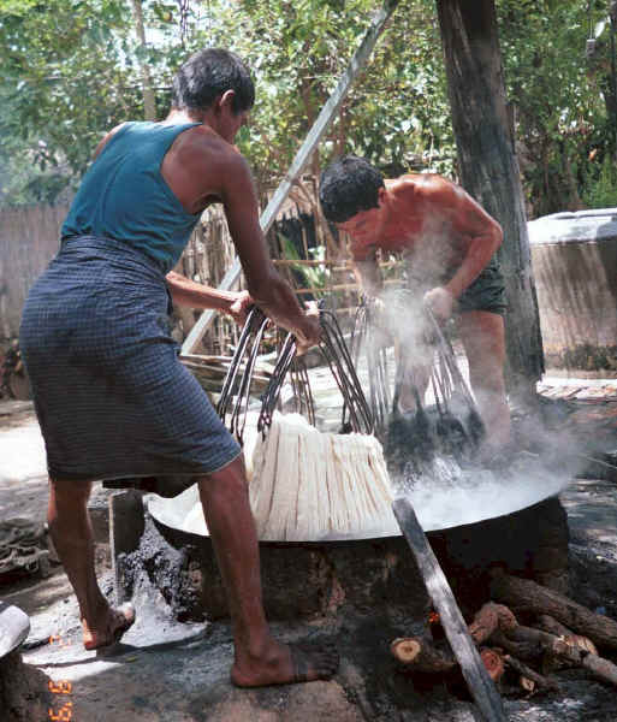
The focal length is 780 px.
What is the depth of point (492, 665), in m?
2.40
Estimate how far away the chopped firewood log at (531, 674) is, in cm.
242.4
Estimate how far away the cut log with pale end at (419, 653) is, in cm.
232.6
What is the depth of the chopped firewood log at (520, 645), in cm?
248.0
